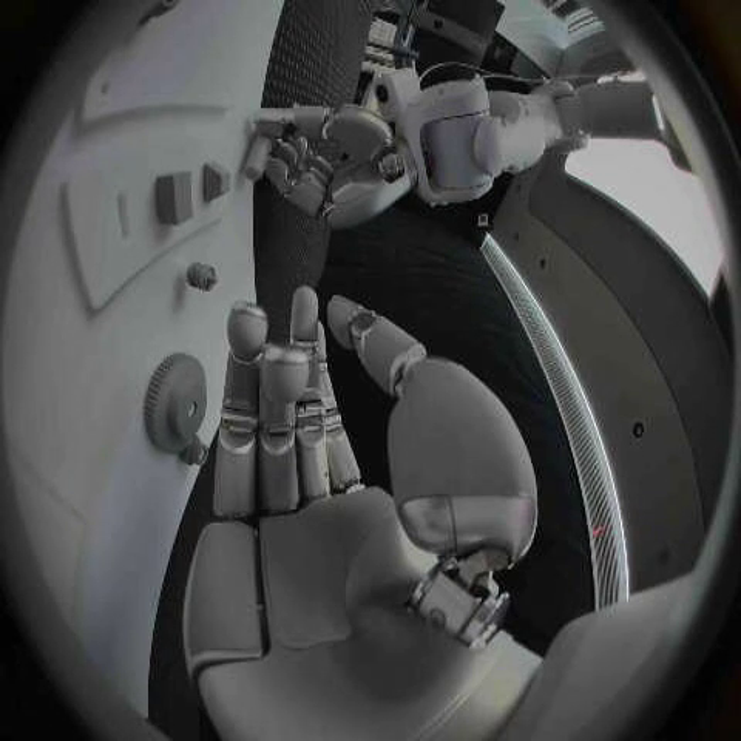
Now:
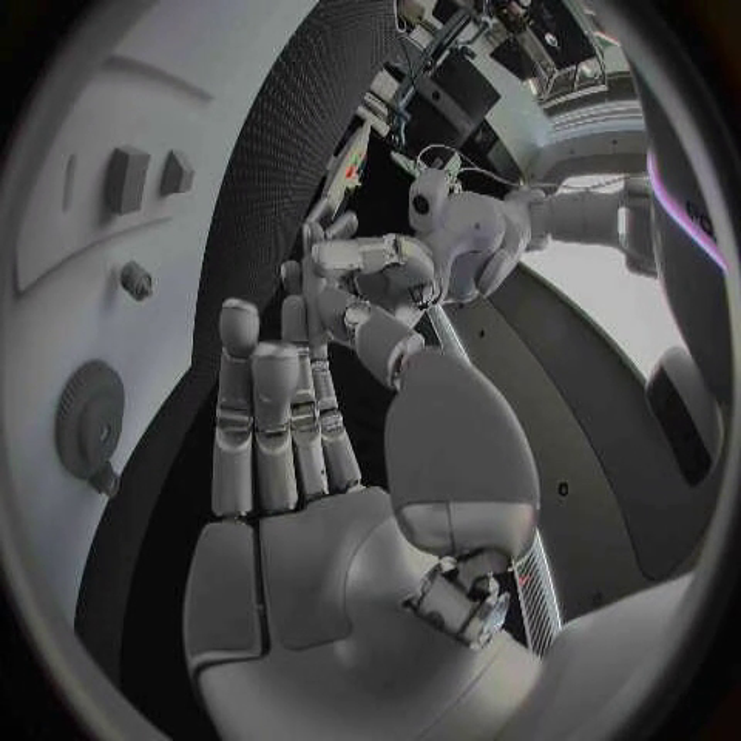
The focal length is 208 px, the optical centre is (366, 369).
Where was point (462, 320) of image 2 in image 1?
[520, 251]
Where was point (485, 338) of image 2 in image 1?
[547, 269]
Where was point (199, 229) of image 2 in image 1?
[245, 220]
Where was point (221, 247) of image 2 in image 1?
[268, 232]
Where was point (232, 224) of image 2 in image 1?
[273, 209]
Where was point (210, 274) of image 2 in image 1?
[263, 257]
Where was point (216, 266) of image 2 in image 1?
[267, 249]
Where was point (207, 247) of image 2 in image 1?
[255, 235]
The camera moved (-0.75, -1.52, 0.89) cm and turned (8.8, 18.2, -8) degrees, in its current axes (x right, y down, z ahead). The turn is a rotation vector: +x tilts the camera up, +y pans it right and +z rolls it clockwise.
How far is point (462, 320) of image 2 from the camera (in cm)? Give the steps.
In image 1: (520, 251)
Lens distortion: too large to triangulate
Estimated depth ≈ 222.4 cm
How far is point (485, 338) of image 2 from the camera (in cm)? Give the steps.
In image 1: (547, 269)
Lens distortion: too large to triangulate
Estimated depth ≈ 189.8 cm
